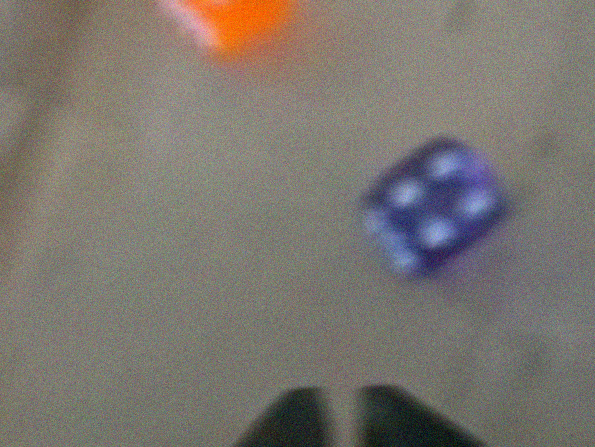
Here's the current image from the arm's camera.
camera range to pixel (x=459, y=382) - 12 centimetres
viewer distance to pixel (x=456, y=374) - 12 centimetres
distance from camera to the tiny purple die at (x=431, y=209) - 11 centimetres
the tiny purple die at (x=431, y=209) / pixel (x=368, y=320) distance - 2 centimetres
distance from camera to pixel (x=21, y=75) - 13 centimetres
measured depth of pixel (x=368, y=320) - 12 centimetres
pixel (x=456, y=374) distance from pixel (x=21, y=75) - 7 centimetres
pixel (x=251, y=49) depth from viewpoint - 13 centimetres
